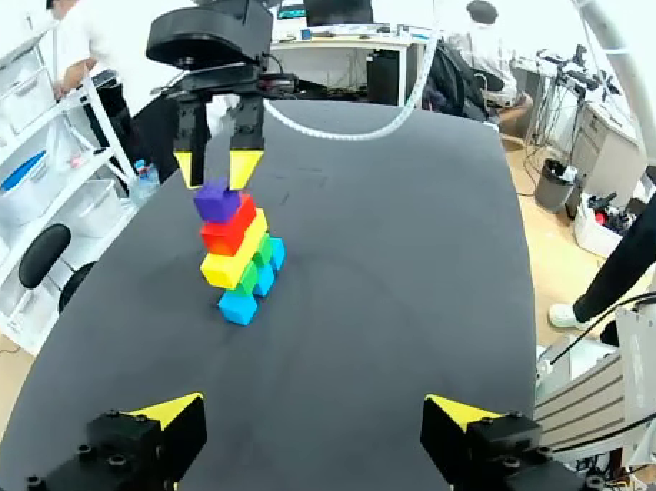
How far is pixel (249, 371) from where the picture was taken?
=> 28.8 centimetres
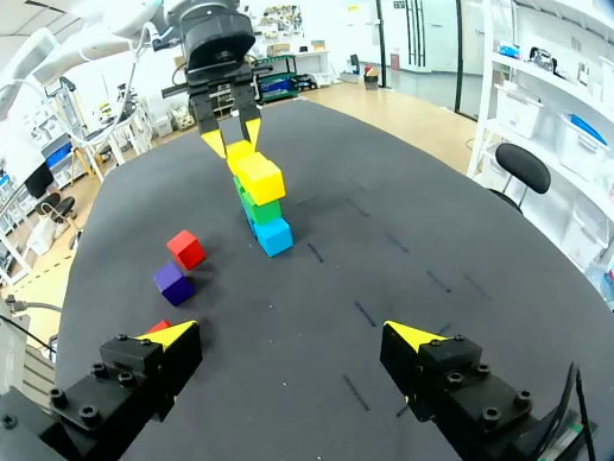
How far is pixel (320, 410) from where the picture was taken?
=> 15.3 centimetres
